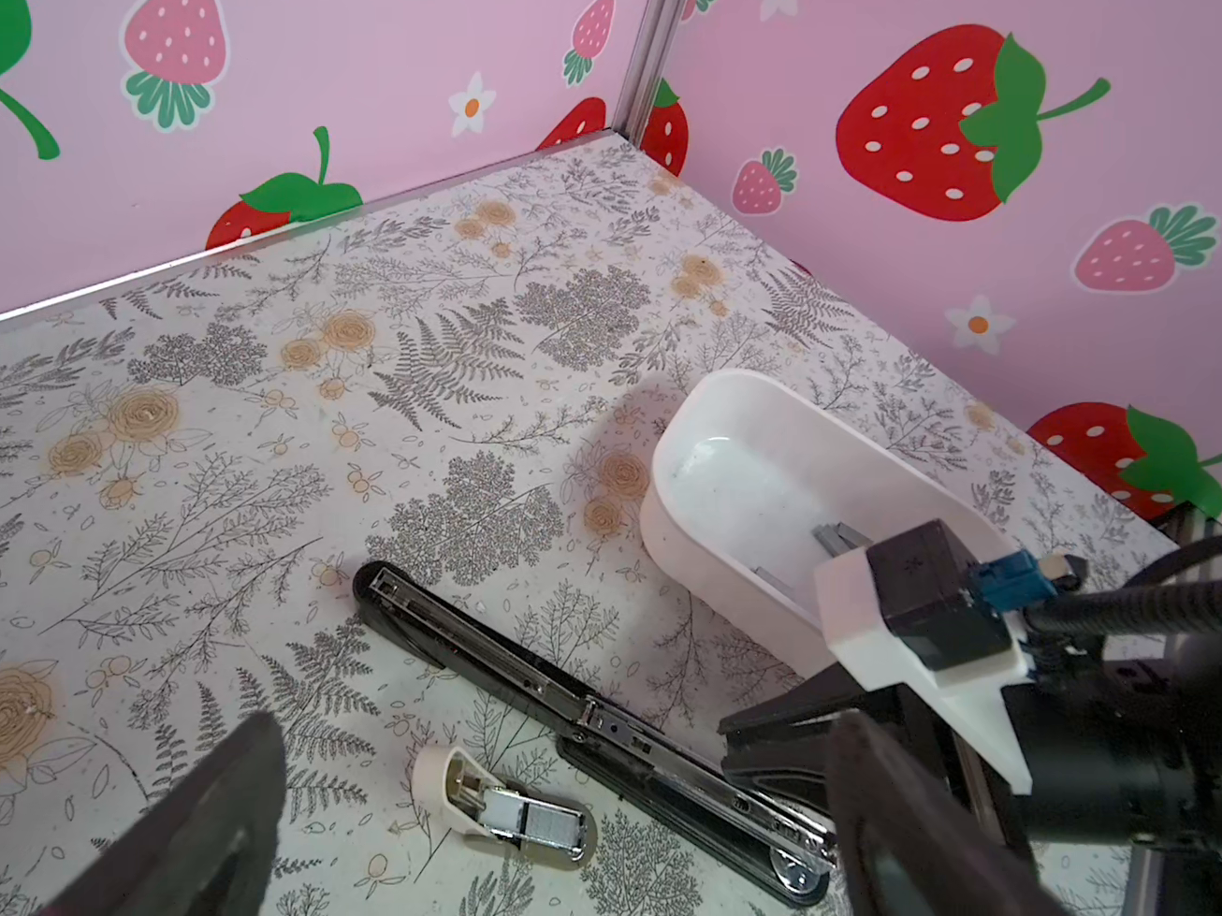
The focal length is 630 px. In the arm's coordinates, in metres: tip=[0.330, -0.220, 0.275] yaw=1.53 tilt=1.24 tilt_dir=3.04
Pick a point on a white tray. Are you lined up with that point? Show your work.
White tray: pixel (720, 389)
Where the gripper would land, going straight down: below the picture
Gap right in the picture ≈ 0.164 m
Gap up in the picture ≈ 0.291 m
Picture right, in the arm's axes = (cos(yaw), sin(yaw)) = (cos(1.53), sin(1.53)) = (0.041, 0.999)
Picture up, in the arm's axes = (-sin(yaw), cos(yaw)) = (-0.999, 0.041)
Move = gap right · picture right + gap up · picture up = 0.164 · (0.041, 0.999) + 0.291 · (-0.999, 0.041) = (-0.284, 0.176) m
New position = tip + move = (0.330, -0.220) + (-0.284, 0.176) = (0.046, -0.044) m
Distance to move = √((-0.284)² + 0.176²) = 0.334 m
Lined up (within 0.02 m)? 0.334 ≥ 0.02, so no
